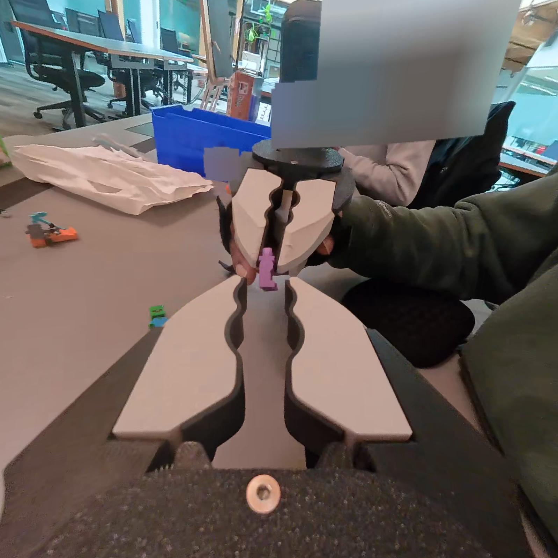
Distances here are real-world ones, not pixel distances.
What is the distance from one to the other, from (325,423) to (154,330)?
2.36 inches

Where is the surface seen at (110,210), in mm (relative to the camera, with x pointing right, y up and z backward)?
(-244, 97, -403)

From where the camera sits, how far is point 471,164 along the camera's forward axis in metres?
0.869

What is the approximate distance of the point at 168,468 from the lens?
0.060m

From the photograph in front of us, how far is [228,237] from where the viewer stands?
0.692ft

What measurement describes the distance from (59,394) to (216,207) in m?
0.376

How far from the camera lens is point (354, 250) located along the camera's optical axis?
0.323 meters

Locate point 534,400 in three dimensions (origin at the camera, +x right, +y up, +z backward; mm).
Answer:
(190, -92, -212)

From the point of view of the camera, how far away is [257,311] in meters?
0.303

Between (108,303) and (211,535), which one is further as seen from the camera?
(108,303)

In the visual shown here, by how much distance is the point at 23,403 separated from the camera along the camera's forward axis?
0.173 metres

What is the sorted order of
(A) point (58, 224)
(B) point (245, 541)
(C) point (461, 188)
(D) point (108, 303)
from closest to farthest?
(B) point (245, 541), (D) point (108, 303), (A) point (58, 224), (C) point (461, 188)

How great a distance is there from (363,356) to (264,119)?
1502mm

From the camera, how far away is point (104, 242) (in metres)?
0.338

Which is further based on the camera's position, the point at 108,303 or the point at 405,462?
the point at 108,303

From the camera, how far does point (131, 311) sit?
10.21 inches

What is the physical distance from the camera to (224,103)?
2636mm

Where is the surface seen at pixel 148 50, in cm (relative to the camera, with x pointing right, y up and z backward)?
(-155.8, 268.0, -349.0)

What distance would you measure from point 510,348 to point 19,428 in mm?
370

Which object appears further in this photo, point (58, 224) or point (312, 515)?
point (58, 224)

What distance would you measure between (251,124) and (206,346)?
0.751 m

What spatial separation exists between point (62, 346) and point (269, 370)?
169mm

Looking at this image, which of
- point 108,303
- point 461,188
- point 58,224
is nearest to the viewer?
point 108,303
